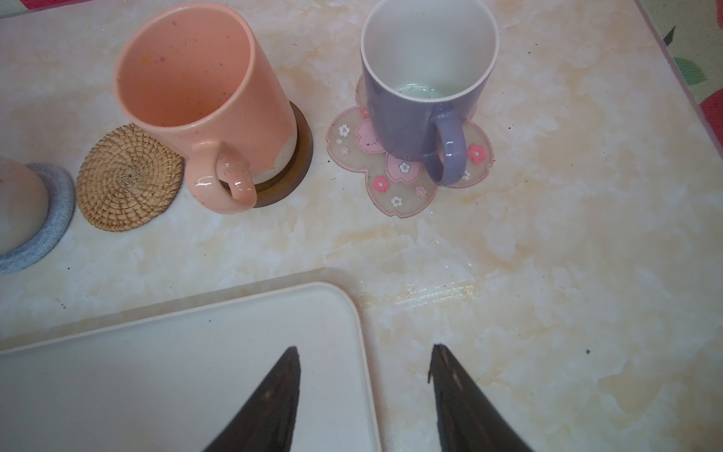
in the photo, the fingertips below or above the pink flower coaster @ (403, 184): below
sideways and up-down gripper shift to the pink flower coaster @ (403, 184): right 3.5 centimeters; up 1.1 centimeters
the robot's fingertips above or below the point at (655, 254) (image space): below
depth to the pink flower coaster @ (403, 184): 23.3 centimeters
